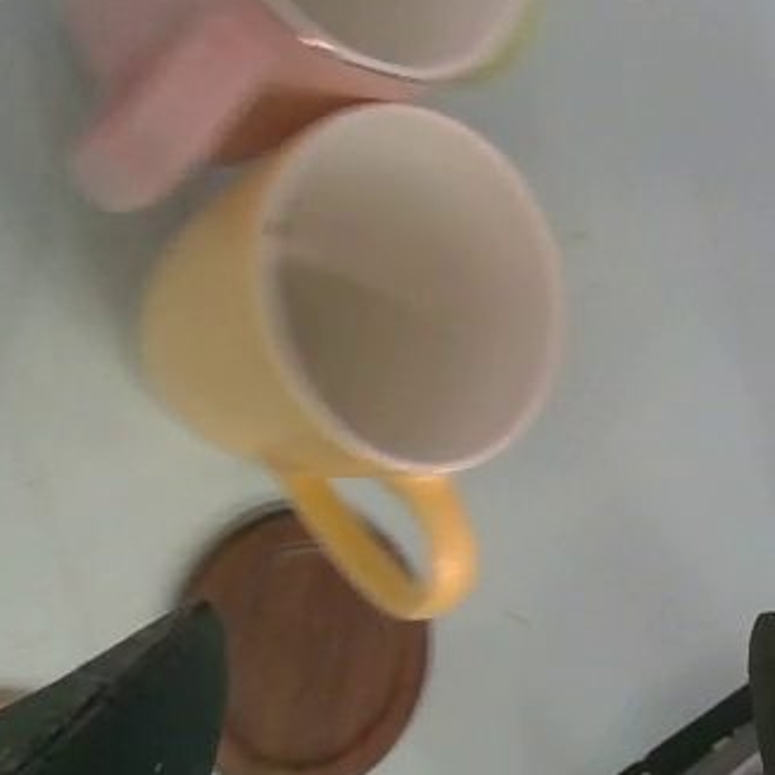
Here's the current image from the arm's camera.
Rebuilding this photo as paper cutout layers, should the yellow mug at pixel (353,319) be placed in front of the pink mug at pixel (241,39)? no
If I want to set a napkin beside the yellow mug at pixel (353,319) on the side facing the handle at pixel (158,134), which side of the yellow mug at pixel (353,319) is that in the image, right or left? left
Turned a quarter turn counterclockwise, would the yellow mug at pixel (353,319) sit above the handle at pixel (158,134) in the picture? yes
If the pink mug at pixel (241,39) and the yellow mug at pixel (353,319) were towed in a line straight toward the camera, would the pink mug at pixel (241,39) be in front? yes
